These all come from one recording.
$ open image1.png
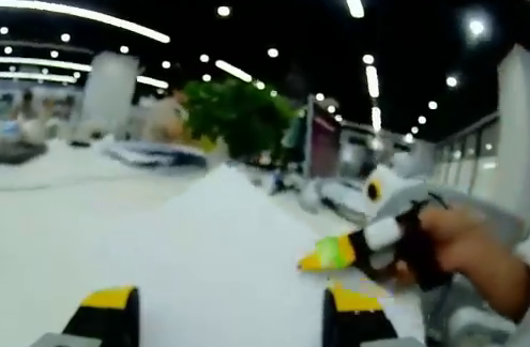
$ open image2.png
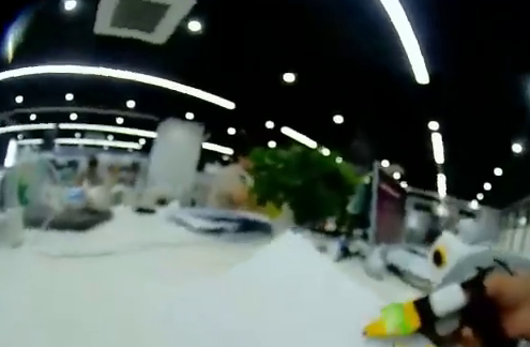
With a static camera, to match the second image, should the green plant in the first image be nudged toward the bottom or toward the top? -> toward the bottom
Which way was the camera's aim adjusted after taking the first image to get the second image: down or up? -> up
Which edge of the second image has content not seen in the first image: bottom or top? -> top
